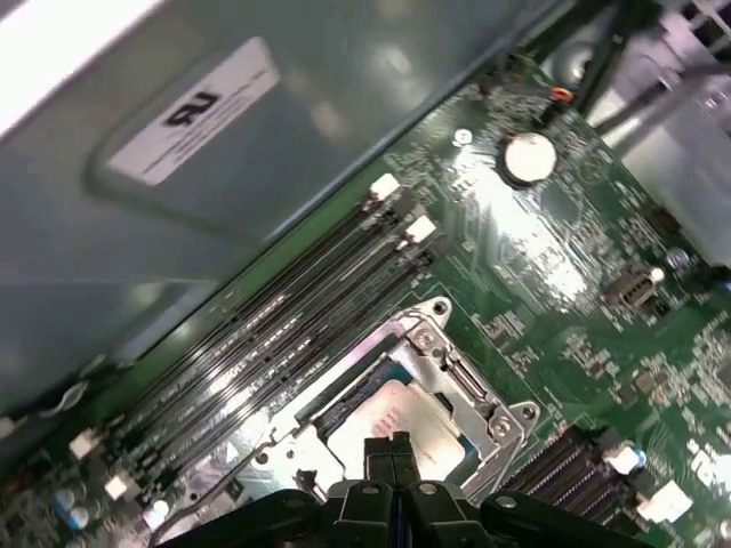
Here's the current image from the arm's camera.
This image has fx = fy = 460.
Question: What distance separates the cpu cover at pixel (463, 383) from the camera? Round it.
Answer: about 7 in

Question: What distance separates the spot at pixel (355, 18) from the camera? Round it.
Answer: about 3 in

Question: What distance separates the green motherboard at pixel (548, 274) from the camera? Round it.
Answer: about 7 in

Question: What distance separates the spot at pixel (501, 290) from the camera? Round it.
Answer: about 7 in

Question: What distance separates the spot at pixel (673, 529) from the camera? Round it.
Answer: about 7 in

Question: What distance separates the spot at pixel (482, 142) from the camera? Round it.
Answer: about 7 in

